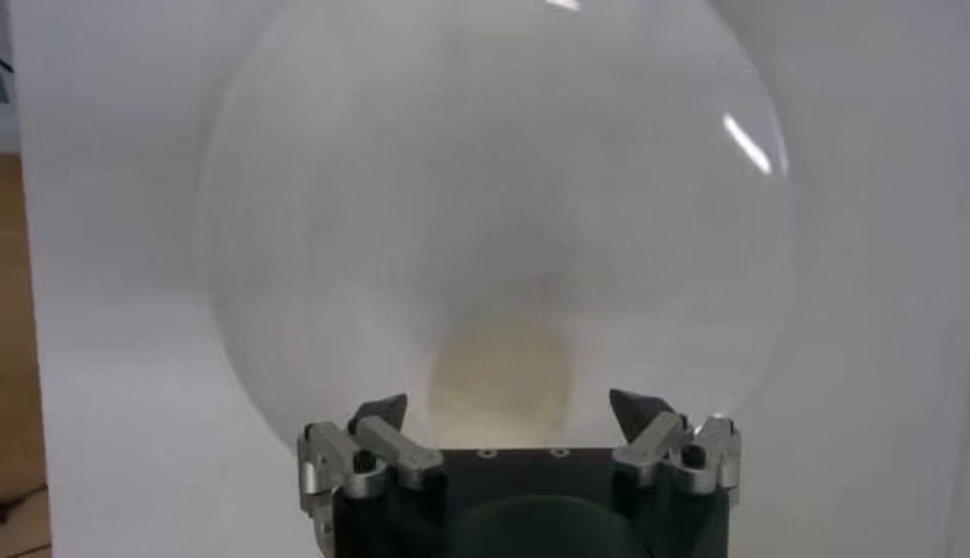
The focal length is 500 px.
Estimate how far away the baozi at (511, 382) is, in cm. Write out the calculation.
Real size ≈ 8.0 cm
Edge pixels: (431, 382), (569, 382)
Size in the image = 569 - 431 = 138 px
Depth = focal length · real size / size in the image = 500 · 8.0 / 138 = 29.0 cm
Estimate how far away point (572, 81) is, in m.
0.261
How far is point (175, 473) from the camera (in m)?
0.262
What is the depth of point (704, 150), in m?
0.273
